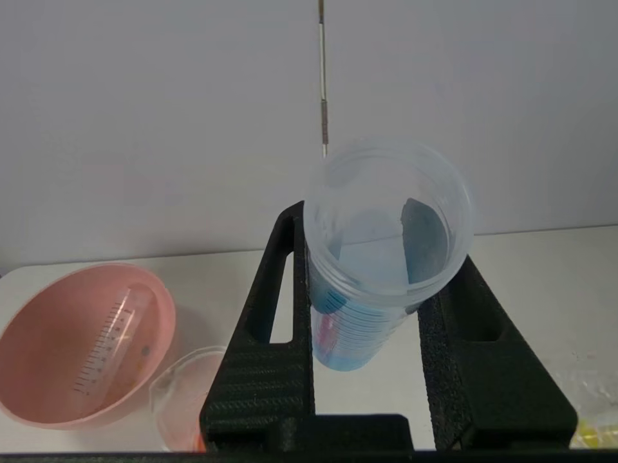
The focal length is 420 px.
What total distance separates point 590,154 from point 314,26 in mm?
314

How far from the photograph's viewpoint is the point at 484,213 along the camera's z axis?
478 mm

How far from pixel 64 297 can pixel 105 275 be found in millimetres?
42

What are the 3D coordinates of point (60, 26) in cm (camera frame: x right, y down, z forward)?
(-17.8, -14.7, 30.1)

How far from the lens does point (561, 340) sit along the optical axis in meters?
0.414

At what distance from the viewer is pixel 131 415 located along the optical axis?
1.296ft

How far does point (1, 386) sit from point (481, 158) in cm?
47.2

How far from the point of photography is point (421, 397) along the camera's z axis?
387 mm

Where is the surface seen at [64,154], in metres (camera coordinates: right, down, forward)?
(-0.224, -0.071, 0.386)

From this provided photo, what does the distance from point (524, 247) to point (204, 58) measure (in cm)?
41.1

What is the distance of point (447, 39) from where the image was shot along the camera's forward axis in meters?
0.319

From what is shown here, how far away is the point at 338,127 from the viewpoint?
1.241 feet

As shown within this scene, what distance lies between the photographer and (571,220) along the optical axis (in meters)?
0.492

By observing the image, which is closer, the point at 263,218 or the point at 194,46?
the point at 194,46

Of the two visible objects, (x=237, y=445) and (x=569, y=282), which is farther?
(x=569, y=282)

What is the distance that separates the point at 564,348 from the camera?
409 millimetres

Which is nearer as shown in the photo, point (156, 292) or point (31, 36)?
point (31, 36)
